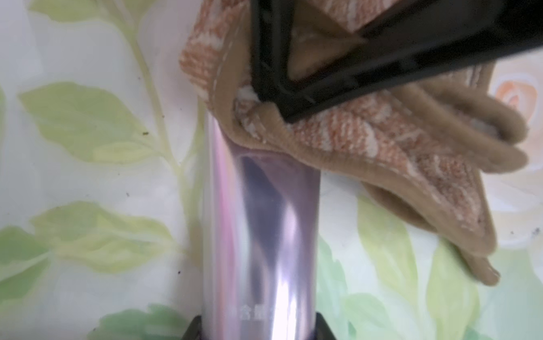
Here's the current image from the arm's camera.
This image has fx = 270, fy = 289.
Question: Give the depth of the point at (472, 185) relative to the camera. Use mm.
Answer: Somewhere near 98 mm.

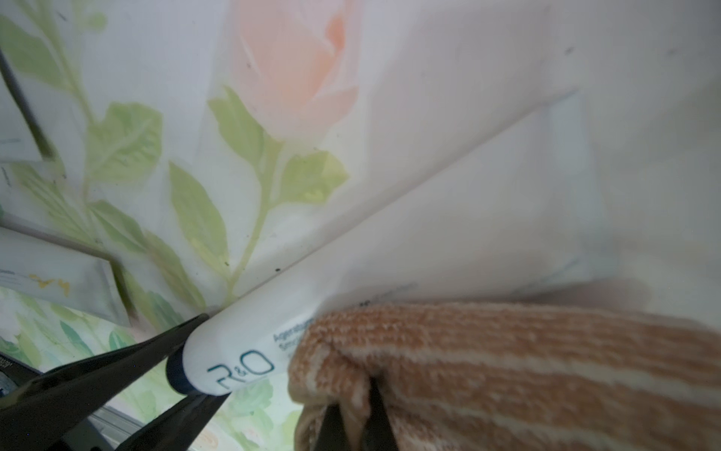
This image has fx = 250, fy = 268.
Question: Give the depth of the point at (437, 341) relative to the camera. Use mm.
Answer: Somewhere near 72 mm.

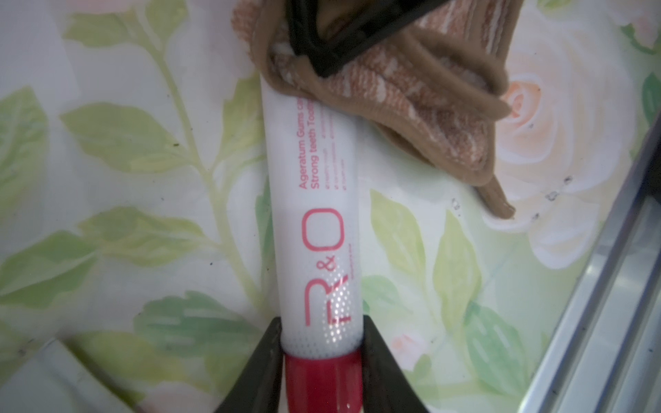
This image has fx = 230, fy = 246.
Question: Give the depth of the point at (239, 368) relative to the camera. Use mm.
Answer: Somewhere near 92 mm.

